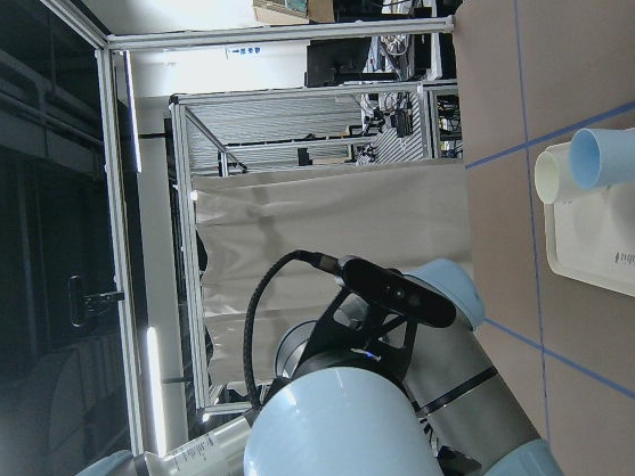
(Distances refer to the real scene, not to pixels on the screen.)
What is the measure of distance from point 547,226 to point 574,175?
0.27 metres

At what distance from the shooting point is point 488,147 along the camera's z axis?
1217 millimetres

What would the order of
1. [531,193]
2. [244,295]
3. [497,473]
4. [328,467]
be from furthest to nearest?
[244,295] → [531,193] → [497,473] → [328,467]

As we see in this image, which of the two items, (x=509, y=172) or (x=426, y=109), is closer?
(x=509, y=172)

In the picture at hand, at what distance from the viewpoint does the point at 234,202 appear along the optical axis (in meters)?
1.97

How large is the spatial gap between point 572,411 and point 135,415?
105.9 centimetres

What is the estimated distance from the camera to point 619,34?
68.5 cm

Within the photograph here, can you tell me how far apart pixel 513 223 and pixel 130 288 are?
954mm

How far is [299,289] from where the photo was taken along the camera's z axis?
198.8 centimetres

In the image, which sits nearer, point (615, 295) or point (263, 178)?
point (615, 295)

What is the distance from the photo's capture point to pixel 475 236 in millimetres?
1359

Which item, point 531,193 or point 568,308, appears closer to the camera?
point 568,308

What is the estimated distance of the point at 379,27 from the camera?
1373mm

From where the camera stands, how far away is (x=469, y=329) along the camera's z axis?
438 millimetres

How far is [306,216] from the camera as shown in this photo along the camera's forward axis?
1979mm

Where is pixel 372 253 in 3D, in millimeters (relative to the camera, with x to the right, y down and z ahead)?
(208, 58, 1993)

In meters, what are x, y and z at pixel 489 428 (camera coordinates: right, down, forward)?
(0.131, 0.146, 0.399)

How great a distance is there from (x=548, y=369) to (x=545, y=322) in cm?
8.9

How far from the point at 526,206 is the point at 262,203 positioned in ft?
3.70

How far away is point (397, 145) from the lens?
2.46 m

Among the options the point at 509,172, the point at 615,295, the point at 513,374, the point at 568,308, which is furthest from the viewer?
the point at 513,374

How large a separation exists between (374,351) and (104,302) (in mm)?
1149

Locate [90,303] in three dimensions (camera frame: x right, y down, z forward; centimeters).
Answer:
(-57.4, 16.6, 135.9)
